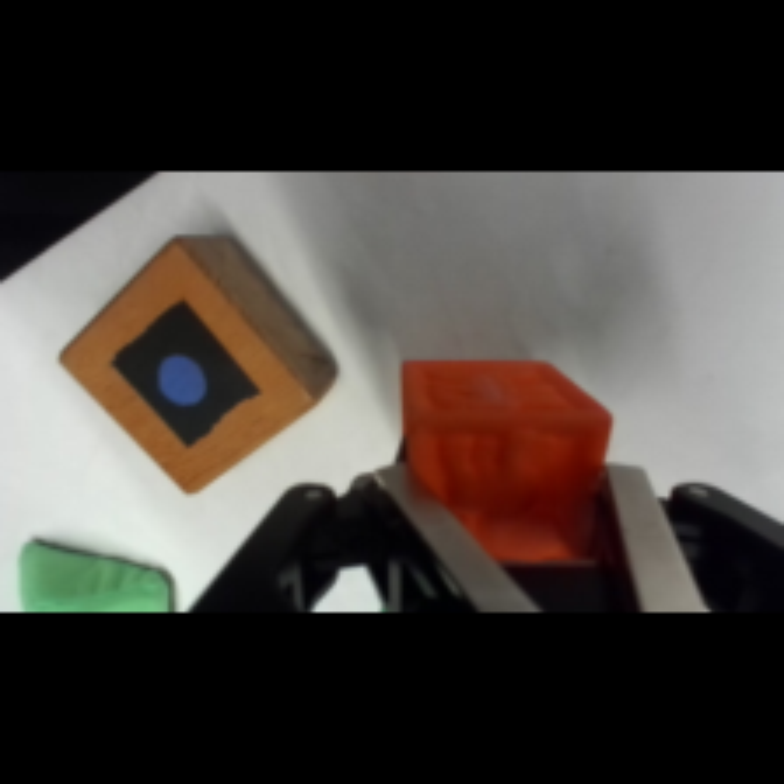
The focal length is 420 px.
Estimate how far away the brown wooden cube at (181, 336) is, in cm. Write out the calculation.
True span ≈ 8.3 cm
Edges: (130, 283), (273, 433)
Apparent span = √((273 − 130)² + (433 − 283)²) = 207 px
Depth = focal length × true span ÷ apparent span = 420 × 8.3 ÷ 207 = 16.8 cm
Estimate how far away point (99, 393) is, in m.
0.19
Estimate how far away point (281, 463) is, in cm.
23.2
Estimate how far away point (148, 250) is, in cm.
20.3
